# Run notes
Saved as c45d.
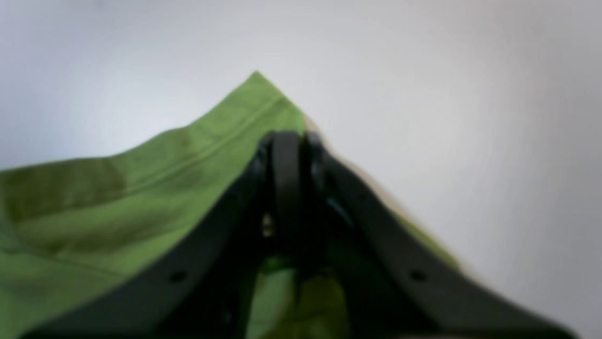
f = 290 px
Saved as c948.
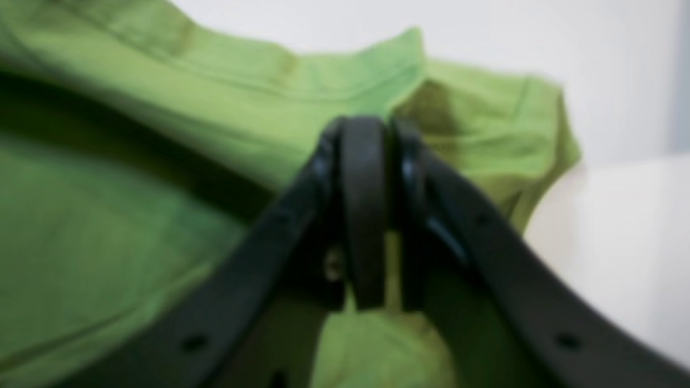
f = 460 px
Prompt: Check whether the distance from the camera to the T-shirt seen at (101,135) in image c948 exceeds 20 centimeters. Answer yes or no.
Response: No

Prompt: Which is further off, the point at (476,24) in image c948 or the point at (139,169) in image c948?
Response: The point at (476,24) in image c948

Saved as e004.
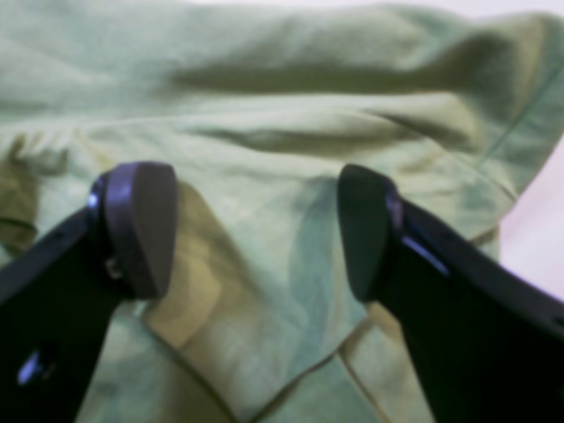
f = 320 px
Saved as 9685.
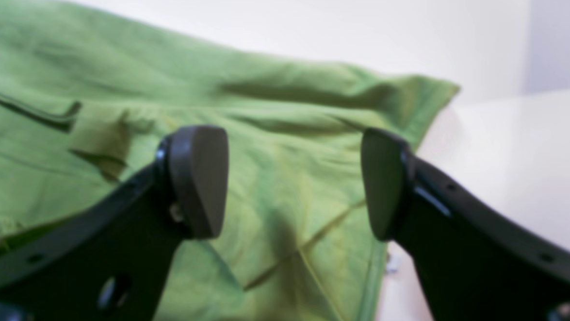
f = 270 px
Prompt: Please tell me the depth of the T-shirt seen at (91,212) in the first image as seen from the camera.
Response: Around 12.9 centimeters

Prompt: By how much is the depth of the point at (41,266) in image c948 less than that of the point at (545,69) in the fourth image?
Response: 7.0 centimeters

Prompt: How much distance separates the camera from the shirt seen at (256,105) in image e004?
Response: Around 11.5 centimeters

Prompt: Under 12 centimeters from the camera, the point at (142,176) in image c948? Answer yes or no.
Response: No

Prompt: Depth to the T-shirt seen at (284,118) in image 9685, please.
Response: Around 18.5 centimeters

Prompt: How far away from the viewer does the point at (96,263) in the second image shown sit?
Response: Around 15.0 centimeters

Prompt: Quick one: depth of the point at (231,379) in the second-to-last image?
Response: Around 10.3 centimeters

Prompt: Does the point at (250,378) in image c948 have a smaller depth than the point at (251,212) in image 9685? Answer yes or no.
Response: Yes

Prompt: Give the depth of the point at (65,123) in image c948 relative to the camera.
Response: Around 15.7 centimeters

